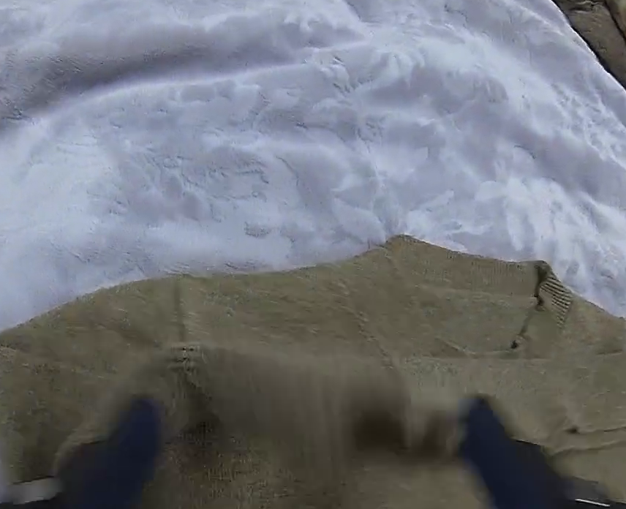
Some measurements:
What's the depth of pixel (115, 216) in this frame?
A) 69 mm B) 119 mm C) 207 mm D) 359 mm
C
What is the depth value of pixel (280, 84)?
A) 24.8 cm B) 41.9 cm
A
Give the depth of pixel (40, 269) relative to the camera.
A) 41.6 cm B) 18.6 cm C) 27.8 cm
B
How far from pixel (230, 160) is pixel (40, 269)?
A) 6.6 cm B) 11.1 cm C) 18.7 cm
B
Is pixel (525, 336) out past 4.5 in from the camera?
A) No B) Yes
B
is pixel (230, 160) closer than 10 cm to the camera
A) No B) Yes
A
